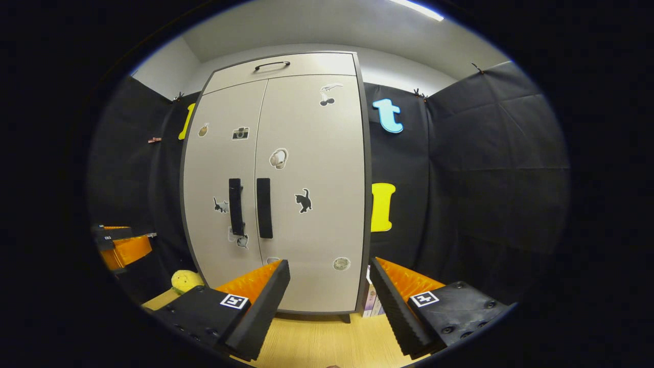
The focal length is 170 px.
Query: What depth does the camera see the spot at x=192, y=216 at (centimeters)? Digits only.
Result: 34.5
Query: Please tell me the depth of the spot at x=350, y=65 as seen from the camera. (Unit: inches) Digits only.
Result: 14.0
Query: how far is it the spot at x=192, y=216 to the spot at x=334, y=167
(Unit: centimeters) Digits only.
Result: 42.8
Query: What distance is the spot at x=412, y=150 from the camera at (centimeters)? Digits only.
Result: 88.1
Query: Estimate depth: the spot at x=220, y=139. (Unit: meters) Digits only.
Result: 0.346
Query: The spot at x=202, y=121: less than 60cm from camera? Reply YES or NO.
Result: YES.
